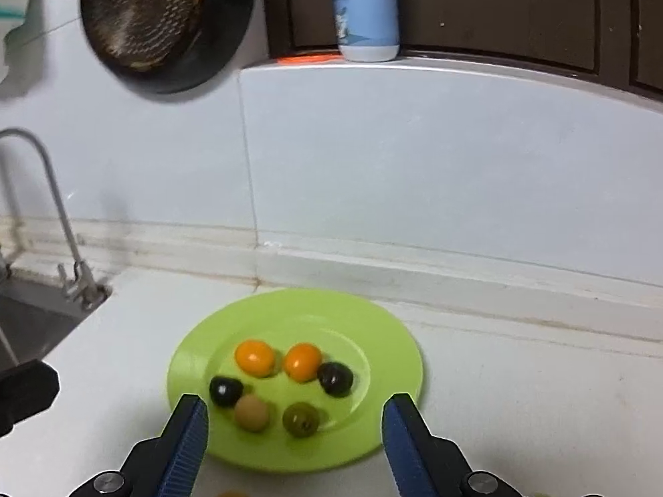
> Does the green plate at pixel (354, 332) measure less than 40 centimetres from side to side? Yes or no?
Yes
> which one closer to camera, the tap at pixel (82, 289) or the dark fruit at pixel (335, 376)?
dark fruit
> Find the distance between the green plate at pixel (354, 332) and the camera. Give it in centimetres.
39.0
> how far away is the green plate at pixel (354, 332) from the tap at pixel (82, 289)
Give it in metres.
0.349
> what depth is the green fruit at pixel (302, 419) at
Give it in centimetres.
28.8
